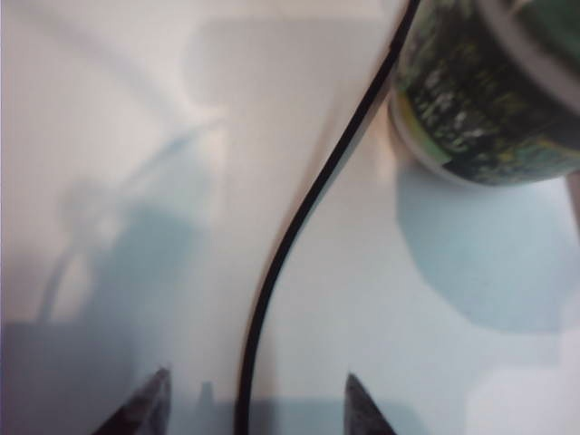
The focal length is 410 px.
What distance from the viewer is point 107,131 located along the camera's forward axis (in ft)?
0.48

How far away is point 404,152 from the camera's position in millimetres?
152

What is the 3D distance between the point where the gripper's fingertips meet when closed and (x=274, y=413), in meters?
0.05

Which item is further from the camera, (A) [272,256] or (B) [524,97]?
(A) [272,256]

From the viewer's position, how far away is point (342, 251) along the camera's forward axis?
145mm

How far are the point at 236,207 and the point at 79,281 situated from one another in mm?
57

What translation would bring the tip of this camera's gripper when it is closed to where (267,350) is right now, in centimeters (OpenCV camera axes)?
(0.0, 0.8, 4.2)

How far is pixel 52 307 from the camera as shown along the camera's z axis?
0.446ft

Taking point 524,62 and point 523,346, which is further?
point 523,346

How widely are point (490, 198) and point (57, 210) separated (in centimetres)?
15.3

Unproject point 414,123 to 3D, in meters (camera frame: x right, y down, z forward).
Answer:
(0.036, -0.028, 0.124)

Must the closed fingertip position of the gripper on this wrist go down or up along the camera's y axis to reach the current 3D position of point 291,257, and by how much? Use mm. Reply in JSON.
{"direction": "up", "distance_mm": 23}

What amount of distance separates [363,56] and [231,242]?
87 mm

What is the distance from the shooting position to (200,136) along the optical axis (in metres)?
0.15

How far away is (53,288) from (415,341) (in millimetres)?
123

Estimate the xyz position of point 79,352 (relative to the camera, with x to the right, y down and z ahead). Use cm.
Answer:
(-7.0, 4.4, 13.4)

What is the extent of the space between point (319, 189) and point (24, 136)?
0.10 m

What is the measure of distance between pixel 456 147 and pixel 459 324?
0.211 ft

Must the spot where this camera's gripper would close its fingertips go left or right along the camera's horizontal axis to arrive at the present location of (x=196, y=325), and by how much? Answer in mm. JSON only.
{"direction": "left", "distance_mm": 24}

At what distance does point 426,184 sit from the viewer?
151mm

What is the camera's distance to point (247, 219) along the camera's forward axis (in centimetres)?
14.5

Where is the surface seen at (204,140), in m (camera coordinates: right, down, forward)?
(-0.033, -0.027, 0.149)

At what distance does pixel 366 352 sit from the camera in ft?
0.46

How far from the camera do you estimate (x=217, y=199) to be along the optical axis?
0.477ft

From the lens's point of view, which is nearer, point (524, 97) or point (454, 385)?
point (524, 97)
